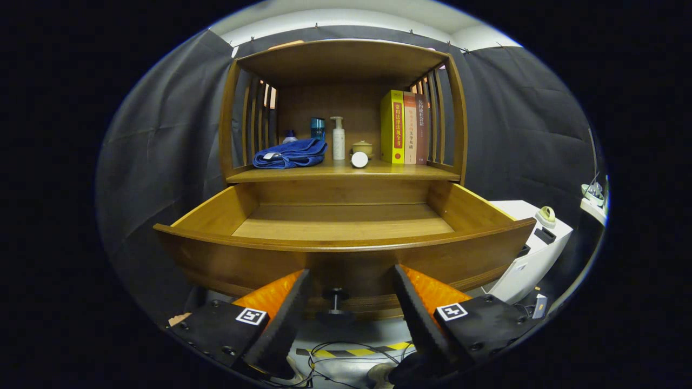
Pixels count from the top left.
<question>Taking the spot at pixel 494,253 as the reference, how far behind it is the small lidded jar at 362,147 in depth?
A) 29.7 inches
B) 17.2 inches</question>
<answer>B</answer>
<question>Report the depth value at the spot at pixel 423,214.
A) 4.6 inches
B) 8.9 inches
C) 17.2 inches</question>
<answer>C</answer>
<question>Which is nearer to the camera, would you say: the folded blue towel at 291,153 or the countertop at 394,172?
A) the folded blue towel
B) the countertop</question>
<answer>B</answer>
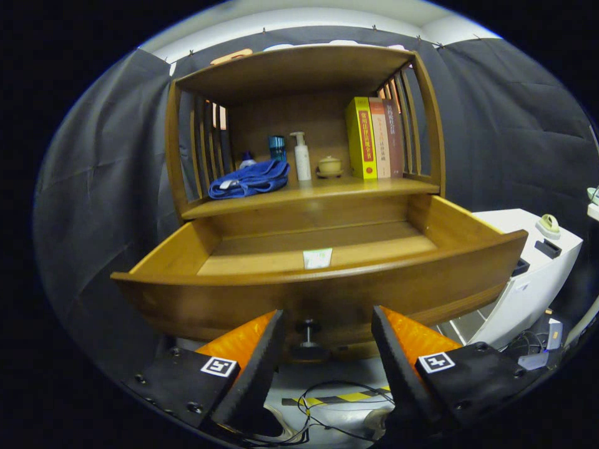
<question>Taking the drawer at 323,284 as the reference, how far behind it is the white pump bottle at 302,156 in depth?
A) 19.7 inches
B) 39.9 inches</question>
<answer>A</answer>
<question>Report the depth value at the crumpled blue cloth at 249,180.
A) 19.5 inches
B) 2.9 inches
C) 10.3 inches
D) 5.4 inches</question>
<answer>A</answer>
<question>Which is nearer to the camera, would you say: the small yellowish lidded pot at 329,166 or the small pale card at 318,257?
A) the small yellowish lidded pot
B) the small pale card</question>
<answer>B</answer>
